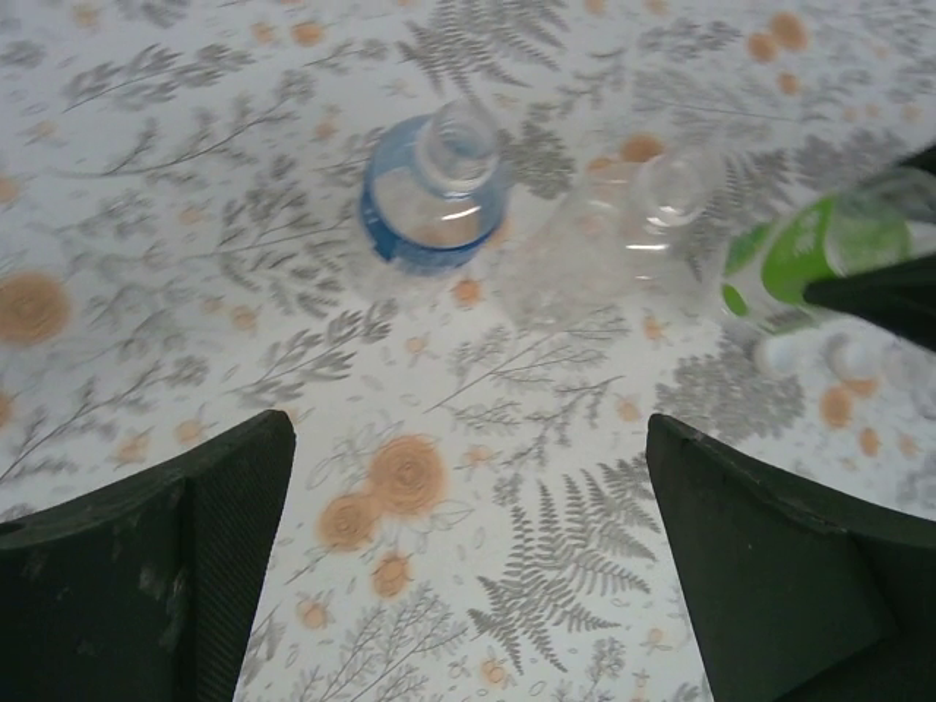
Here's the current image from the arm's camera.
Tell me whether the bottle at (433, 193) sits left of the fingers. yes
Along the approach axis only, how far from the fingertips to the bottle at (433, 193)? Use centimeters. 11.7
